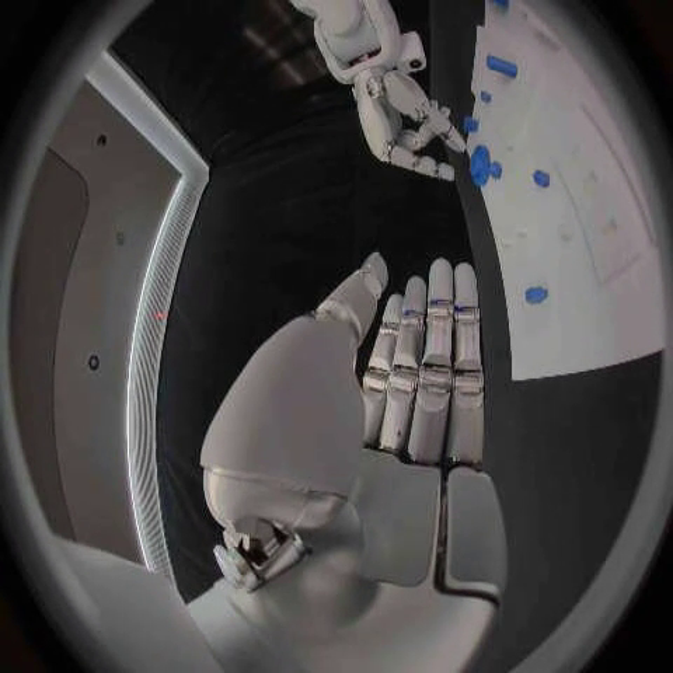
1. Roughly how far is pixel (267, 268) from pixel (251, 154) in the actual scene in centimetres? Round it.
Straight line: 118 cm.
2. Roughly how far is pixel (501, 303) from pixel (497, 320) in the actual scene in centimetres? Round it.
Straight line: 2 cm.
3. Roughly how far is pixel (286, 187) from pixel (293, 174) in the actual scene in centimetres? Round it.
Straight line: 9 cm.
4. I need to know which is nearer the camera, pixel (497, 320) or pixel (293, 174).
Pretty sure it's pixel (497, 320).
